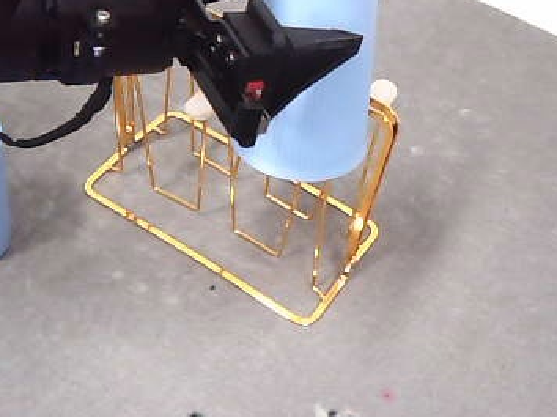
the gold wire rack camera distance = 64 cm
